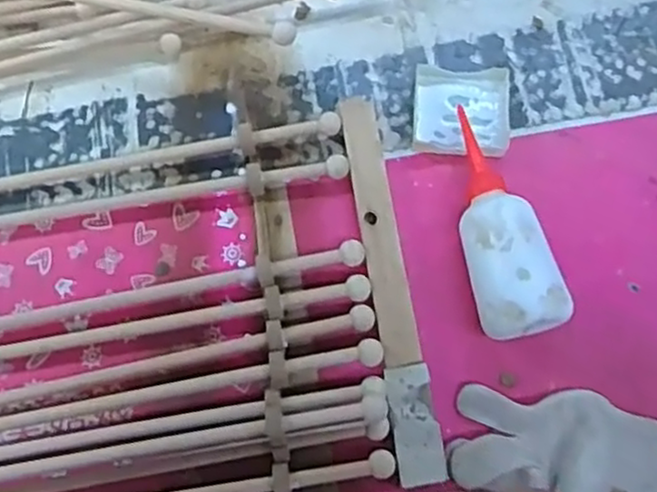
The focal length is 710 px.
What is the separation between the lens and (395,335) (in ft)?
1.68

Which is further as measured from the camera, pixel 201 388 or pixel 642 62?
pixel 642 62

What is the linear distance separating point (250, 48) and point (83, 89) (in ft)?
0.47

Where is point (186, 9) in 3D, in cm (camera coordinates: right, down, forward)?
(-11.7, -19.5, 58.0)

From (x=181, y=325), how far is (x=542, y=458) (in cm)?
27.4

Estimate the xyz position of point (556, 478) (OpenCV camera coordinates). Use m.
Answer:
(0.157, 0.160, 0.486)

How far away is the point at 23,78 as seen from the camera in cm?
58.5

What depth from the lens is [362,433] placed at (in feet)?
1.61

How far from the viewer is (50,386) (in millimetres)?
520

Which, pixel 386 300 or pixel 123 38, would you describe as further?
pixel 123 38

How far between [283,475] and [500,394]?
0.16m

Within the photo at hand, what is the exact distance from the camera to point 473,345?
20.36 inches

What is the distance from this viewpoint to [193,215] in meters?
0.56

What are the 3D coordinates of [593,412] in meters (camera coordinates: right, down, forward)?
(0.185, 0.117, 0.493)

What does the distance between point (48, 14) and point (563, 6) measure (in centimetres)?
43.4

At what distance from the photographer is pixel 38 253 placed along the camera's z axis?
0.55m

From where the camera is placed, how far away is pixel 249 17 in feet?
1.99

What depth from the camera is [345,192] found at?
549 mm

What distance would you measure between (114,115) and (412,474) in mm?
363

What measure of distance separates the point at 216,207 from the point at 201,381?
13.5 centimetres

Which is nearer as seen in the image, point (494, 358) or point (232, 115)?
point (494, 358)
